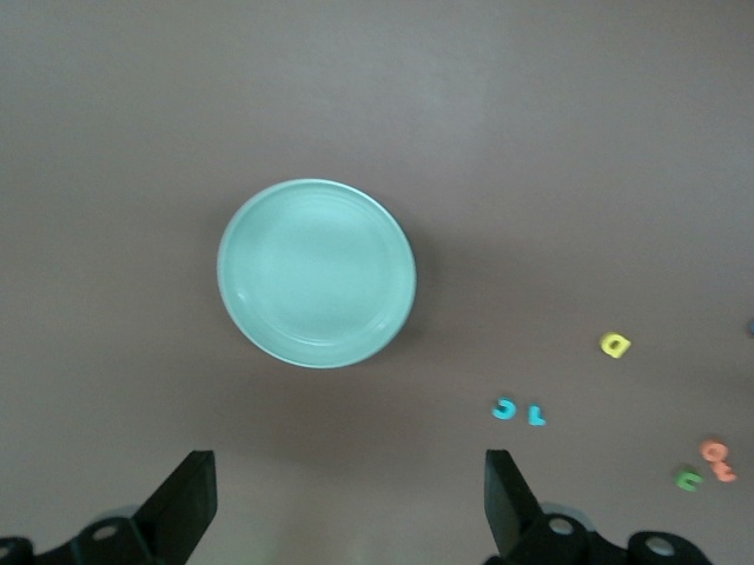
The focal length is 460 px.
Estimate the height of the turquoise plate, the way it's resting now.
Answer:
Its top is 2.1cm up.
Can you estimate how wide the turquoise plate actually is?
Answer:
Roughly 19.9cm.
